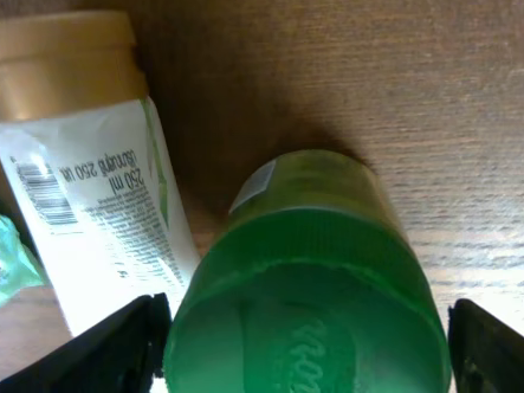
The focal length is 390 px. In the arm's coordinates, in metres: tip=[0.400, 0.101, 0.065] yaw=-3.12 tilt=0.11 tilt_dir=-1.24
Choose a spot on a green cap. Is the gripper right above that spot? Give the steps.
Green cap: pixel (304, 287)
Spot straight below the gripper: (299, 319)
Error right in the image ~ 0.001 m
Error up in the image ~ 0.017 m
Image right, in the arm's axes = (cos(yaw), sin(yaw)) = (cos(-3.12), sin(-3.12)) = (-1.000, -0.022)
Image up, in the arm's axes = (-sin(yaw), cos(yaw)) = (0.022, -1.000)
Move = error right * image right + error up * image up = 0.001 * (-1.000, -0.022) + 0.017 * (0.022, -1.000) = (-0.001, -0.017) m
Goal = tip + move = (0.400, 0.101) + (-0.001, -0.017) = (0.399, 0.084) m
Distance to move = sqrt((-0.001)**2 + (-0.017)**2) = 0.017 m
Lined up (within 0.02 m)? 0.017 < 0.02, so yes
